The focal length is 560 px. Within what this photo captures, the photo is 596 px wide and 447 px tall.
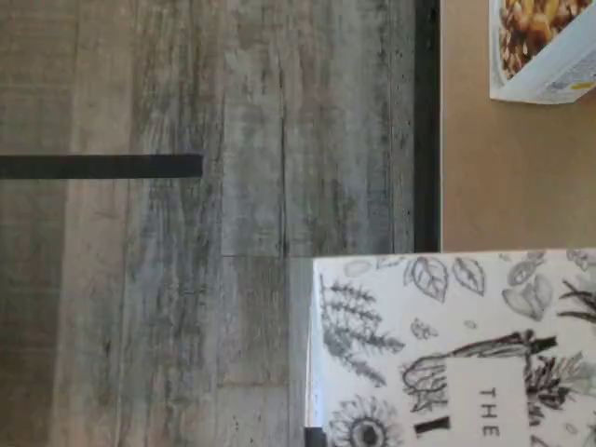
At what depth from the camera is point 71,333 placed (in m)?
0.42

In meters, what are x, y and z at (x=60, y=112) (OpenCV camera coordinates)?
(-0.192, -0.095, 0.441)

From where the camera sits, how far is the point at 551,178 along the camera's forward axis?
0.37 m

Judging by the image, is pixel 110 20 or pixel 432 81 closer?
pixel 432 81

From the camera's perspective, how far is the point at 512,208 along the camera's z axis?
371mm

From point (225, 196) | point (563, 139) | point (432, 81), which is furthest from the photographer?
point (225, 196)

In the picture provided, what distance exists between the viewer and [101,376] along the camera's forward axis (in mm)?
417

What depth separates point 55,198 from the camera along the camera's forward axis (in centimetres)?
43.2

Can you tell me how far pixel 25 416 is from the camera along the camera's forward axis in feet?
1.35

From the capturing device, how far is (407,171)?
1.469 feet

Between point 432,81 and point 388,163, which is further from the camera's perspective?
point 388,163

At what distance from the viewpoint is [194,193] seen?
1.434 feet

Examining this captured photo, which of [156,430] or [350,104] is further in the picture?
[350,104]

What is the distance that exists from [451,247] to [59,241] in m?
0.29

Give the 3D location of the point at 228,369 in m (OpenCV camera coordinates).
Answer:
(-0.058, 0.101, 0.421)

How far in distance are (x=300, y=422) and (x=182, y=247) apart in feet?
0.52

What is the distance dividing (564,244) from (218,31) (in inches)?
12.07

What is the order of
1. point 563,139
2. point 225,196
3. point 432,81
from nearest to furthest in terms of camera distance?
point 563,139 → point 432,81 → point 225,196

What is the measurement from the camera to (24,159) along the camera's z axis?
435 mm

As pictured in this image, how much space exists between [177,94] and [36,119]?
0.360 ft

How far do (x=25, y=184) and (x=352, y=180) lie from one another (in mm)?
252

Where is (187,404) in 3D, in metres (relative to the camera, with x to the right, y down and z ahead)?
(-0.087, 0.126, 0.417)

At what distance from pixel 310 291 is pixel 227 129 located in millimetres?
143
